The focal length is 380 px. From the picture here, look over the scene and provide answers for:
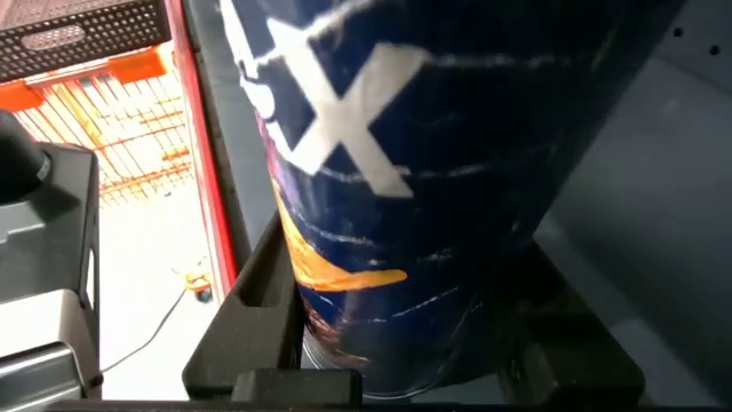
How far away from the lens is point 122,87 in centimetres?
60.4

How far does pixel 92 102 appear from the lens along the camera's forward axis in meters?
0.60

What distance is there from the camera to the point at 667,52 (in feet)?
0.83

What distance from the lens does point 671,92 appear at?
0.24m

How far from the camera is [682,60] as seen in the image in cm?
24.7
